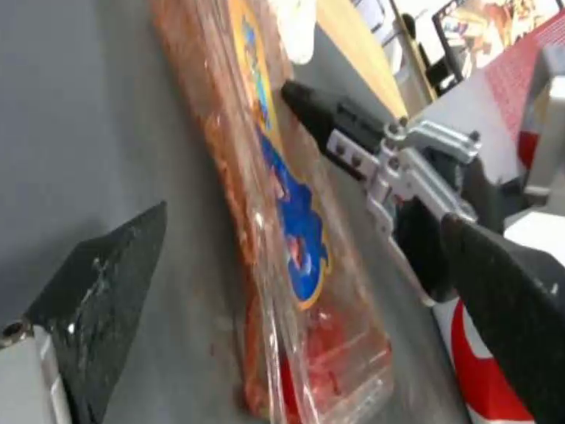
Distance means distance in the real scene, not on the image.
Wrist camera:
Pixel [418, 245] and pixel [4, 391] sit about 17.4 cm from each other.
The distance from the camera to pixel [549, 316] comes out to 7.8 cm.
The real-world distance between pixel [139, 35] and pixel [33, 232] is approximately 10.4 cm.
The vector from pixel [459, 105] to pixel [177, 8] has a length of 32.9 cm.
